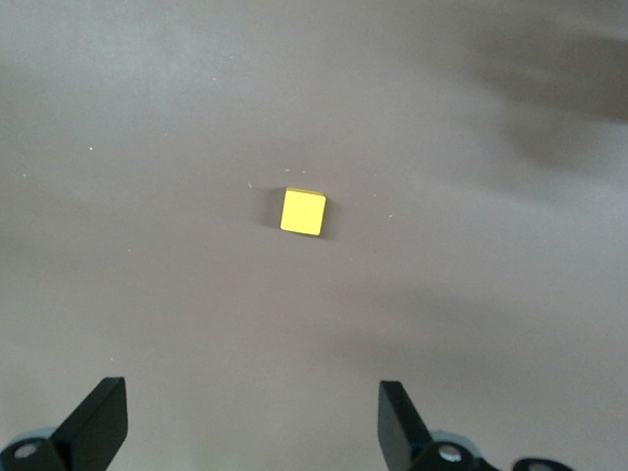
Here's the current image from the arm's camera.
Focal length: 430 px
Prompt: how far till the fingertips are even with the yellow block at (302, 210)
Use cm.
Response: 38.2

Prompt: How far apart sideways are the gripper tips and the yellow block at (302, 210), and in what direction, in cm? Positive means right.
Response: 3.6

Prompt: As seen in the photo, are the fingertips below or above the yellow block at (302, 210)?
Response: below

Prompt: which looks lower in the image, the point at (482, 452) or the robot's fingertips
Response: the point at (482, 452)

